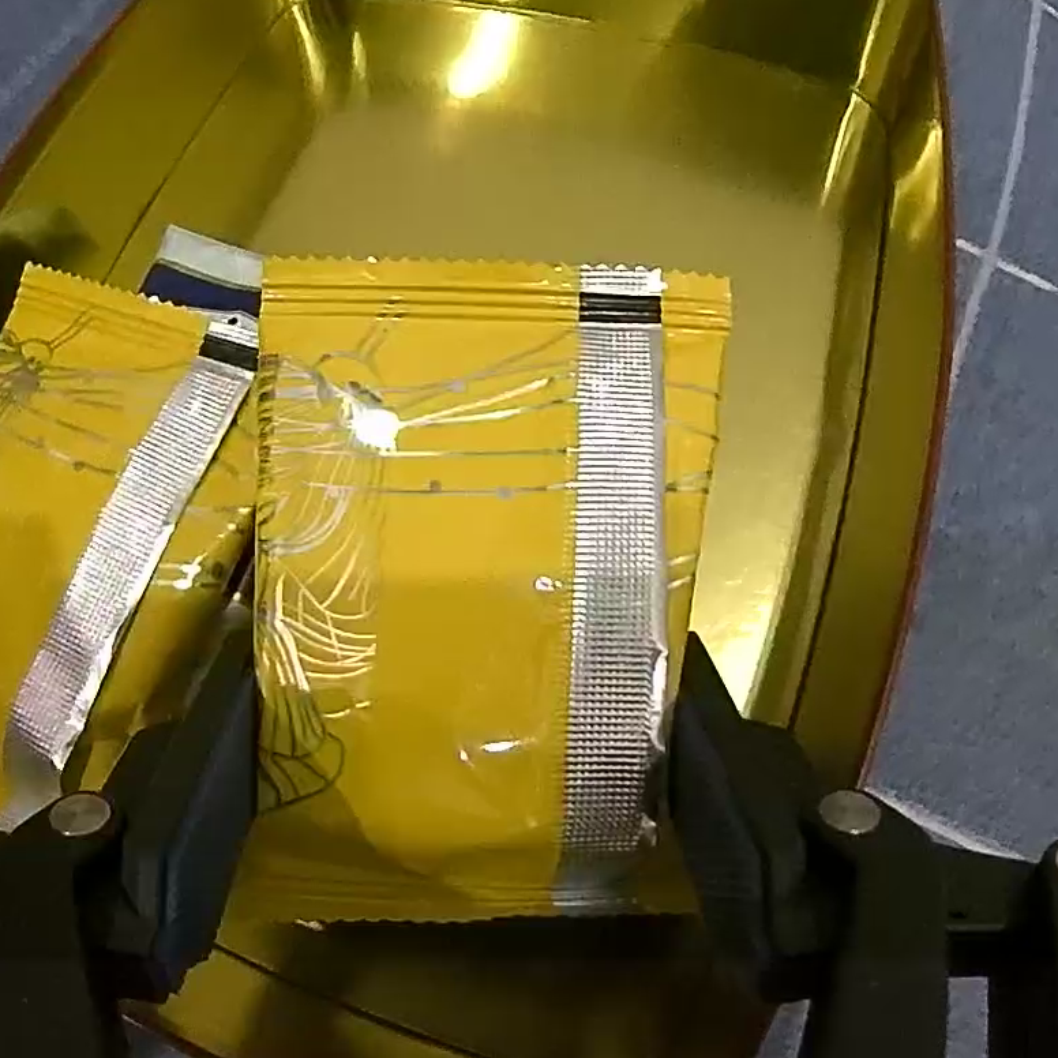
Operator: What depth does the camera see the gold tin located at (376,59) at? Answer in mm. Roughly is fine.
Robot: 212 mm.
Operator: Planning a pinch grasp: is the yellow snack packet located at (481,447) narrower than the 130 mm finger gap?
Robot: Yes.
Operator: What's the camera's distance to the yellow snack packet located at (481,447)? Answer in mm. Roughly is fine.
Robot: 116 mm.
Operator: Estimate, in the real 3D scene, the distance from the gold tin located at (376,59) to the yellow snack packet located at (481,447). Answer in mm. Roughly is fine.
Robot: 144 mm.
